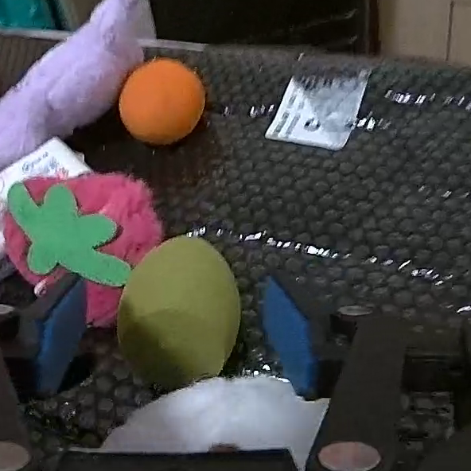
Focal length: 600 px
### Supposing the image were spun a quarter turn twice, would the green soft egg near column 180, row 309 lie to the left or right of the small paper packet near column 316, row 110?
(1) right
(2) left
(1) right

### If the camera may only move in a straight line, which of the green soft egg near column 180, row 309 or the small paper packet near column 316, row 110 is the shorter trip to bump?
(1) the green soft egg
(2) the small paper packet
(1) the green soft egg

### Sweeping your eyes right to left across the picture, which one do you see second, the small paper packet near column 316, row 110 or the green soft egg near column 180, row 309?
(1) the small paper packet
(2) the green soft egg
(2) the green soft egg

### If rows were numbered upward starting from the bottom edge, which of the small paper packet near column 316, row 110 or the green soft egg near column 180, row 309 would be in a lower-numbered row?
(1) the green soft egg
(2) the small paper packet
(1) the green soft egg

